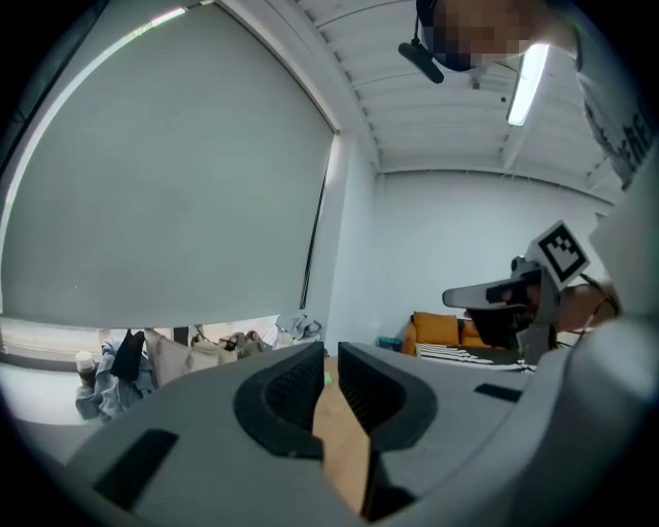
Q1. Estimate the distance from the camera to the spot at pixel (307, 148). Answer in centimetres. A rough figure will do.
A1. Roughly 114 centimeters

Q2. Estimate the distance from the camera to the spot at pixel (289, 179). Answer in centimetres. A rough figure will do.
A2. Roughly 103 centimeters

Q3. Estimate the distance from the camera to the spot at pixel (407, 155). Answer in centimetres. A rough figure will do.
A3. Roughly 195 centimeters

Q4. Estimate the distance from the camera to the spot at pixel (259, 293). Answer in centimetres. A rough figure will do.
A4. Roughly 91 centimeters

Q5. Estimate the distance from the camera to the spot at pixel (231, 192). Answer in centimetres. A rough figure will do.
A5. Roughly 68 centimeters

